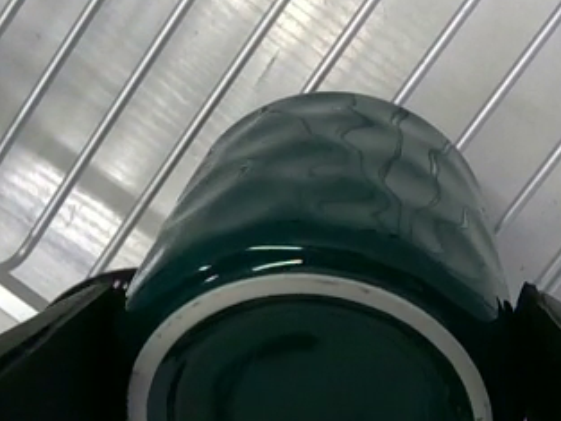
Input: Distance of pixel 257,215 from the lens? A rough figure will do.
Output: 120 mm
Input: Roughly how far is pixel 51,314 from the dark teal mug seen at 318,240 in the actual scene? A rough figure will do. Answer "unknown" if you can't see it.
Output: 49 mm
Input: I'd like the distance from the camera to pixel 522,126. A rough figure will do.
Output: 252 mm
